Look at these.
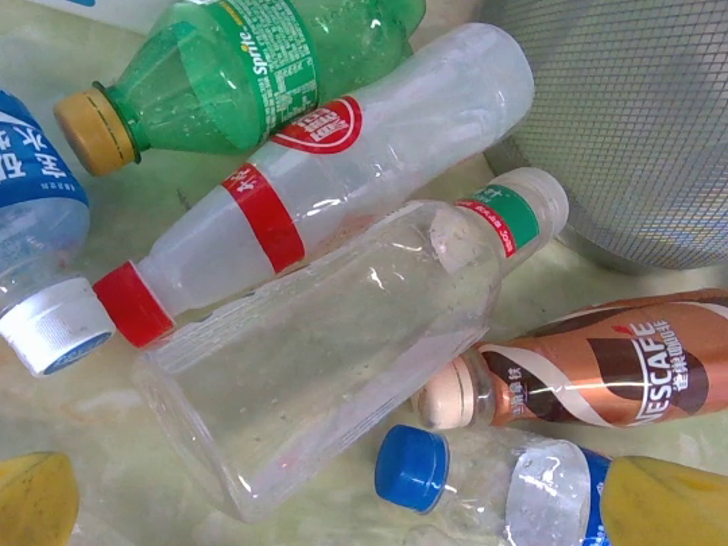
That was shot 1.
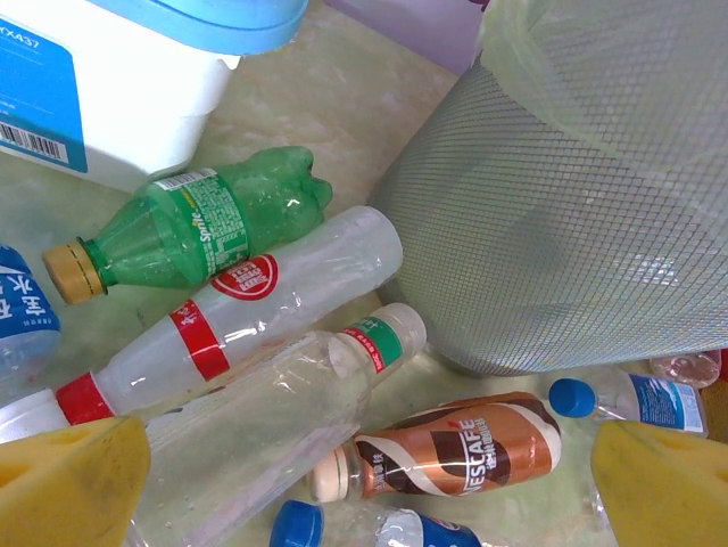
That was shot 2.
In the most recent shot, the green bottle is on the left.
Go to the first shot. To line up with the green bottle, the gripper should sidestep left.
